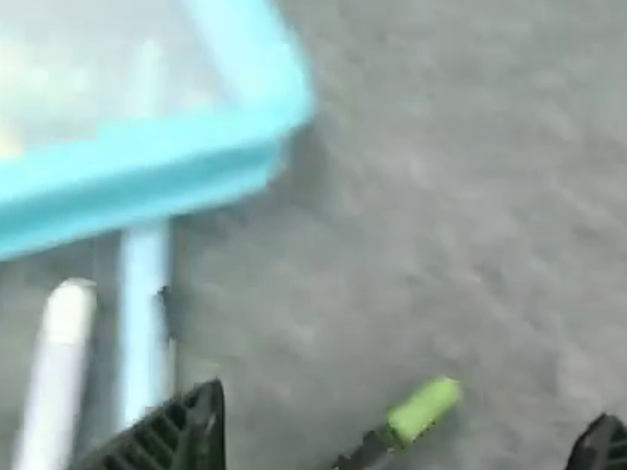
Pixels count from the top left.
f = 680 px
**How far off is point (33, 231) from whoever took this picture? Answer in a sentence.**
The z-distance from the camera to point (33, 231) is 0.17 m.

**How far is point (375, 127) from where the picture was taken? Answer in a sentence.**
In camera coordinates, point (375, 127) has a depth of 0.24 m.

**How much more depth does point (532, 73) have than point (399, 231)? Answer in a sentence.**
The depth of point (532, 73) exceeds that of point (399, 231) by 0.05 m.

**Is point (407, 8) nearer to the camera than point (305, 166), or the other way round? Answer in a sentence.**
Comparing how far point (305, 166) and point (407, 8) are from the camera, the nearer is point (305, 166).

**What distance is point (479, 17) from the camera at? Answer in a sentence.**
The range from the camera to point (479, 17) is 0.28 m.

